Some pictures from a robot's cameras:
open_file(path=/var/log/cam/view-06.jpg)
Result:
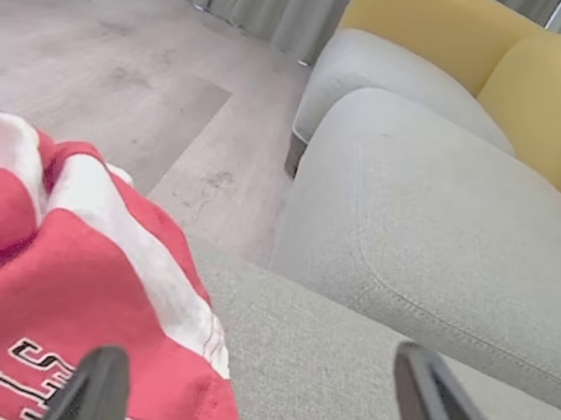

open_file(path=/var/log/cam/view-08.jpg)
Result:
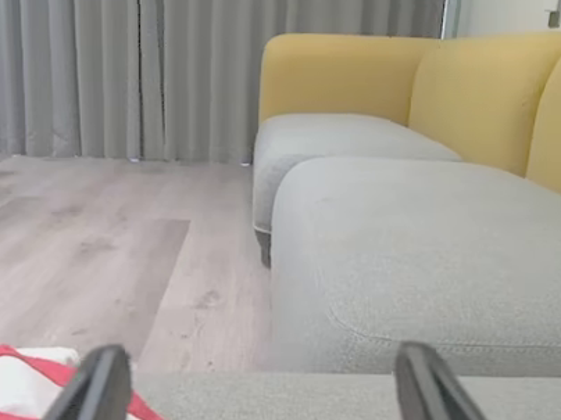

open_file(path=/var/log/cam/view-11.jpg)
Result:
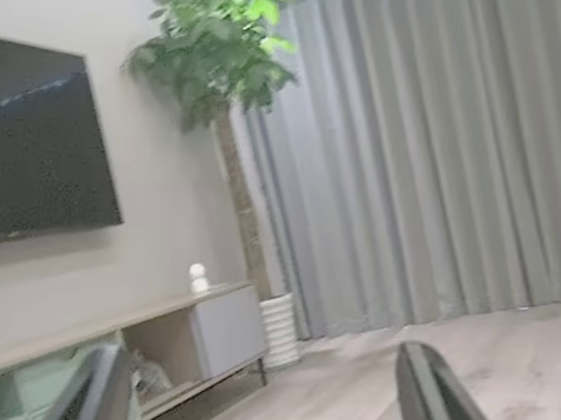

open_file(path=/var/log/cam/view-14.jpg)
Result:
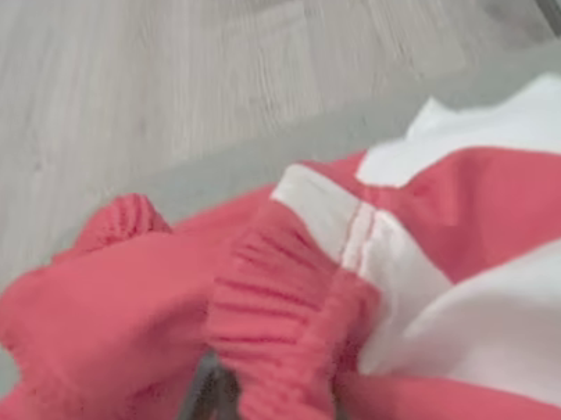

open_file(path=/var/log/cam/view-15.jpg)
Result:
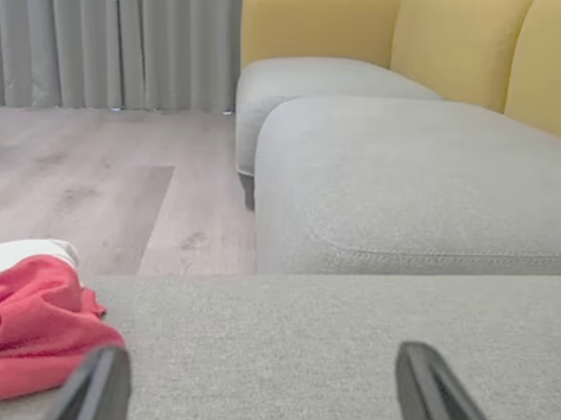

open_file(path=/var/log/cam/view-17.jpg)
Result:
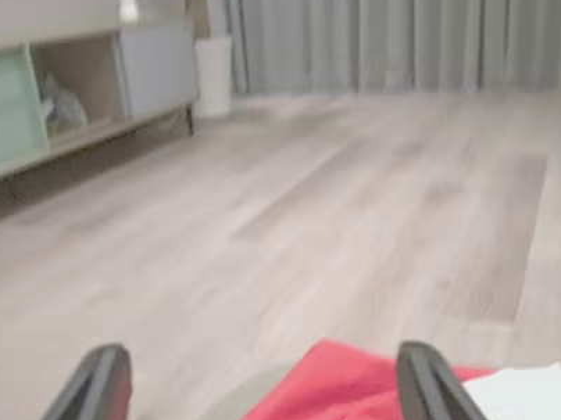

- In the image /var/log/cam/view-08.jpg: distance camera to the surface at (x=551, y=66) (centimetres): 169.3
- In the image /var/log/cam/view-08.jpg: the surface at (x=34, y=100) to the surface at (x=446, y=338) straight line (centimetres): 341.9
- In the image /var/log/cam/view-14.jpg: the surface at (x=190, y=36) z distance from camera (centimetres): 112.6
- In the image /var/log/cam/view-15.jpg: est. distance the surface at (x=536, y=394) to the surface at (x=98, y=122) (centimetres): 318.6
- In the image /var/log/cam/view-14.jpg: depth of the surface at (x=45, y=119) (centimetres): 109.4
